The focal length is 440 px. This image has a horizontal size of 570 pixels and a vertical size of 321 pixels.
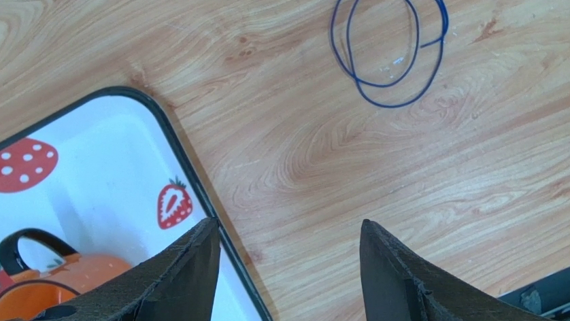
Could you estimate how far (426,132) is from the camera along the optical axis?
14.01 inches

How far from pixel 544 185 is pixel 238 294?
26.5cm

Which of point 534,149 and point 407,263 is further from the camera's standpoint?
point 534,149

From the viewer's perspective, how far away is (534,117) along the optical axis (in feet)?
1.15

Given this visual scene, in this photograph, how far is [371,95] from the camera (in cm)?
35.7

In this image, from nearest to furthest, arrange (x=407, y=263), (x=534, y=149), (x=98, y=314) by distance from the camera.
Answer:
1. (x=98, y=314)
2. (x=407, y=263)
3. (x=534, y=149)

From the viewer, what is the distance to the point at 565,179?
351 mm

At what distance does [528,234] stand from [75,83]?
0.39 m

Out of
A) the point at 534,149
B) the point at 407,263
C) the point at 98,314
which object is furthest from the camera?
the point at 534,149

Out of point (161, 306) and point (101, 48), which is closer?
point (161, 306)

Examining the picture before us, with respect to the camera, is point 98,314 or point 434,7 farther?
point 434,7

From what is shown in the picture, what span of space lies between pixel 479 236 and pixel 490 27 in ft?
0.55

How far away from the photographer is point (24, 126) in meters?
0.37

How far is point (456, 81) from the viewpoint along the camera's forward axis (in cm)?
35.3

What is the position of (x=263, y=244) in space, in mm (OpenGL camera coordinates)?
(-18, -70, -367)

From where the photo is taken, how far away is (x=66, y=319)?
66 millimetres

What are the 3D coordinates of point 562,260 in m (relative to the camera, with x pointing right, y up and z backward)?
(0.228, -0.082, -0.354)

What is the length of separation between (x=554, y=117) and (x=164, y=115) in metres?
0.31

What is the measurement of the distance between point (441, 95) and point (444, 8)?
6.8cm

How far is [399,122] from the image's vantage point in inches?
14.05

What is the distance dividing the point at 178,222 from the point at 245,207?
0.187 feet

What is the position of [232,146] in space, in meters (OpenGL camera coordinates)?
(-0.043, 0.011, -0.365)

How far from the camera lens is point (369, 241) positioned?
13.1 centimetres
